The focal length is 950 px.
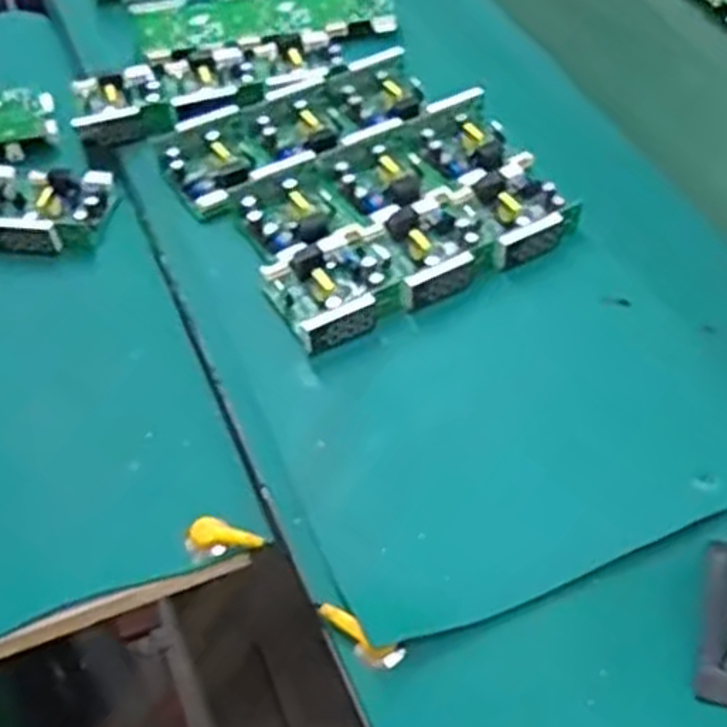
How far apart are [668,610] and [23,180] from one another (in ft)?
1.715

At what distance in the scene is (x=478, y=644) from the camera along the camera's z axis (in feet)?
1.452

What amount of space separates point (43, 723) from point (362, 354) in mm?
698

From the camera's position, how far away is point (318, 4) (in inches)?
31.01

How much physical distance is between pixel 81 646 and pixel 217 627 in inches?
7.65

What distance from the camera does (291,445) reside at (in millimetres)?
532

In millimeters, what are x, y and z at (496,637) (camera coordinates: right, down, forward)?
(64, 132, 444)

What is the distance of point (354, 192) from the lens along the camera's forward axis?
65.2 cm

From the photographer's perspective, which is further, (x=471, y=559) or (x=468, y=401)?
(x=468, y=401)

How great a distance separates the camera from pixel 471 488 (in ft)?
1.716

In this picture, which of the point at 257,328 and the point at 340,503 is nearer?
the point at 340,503

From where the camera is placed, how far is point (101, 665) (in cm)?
107.7

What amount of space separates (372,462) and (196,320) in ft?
0.521

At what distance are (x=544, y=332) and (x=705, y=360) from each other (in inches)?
3.86

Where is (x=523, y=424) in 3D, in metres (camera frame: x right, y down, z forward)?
(0.093, 0.036, 0.546)

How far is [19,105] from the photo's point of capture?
0.748 metres

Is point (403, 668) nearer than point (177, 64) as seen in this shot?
Yes

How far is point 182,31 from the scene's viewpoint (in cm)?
76.8

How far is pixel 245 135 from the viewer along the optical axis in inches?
27.33

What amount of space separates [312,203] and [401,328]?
11.9cm

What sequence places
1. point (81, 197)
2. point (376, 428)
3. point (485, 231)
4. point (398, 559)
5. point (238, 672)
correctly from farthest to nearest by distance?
point (238, 672), point (81, 197), point (485, 231), point (376, 428), point (398, 559)

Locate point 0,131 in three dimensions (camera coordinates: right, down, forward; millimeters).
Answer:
(-258, -165, 727)

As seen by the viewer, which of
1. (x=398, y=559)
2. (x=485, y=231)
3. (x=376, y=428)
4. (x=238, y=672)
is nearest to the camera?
(x=398, y=559)
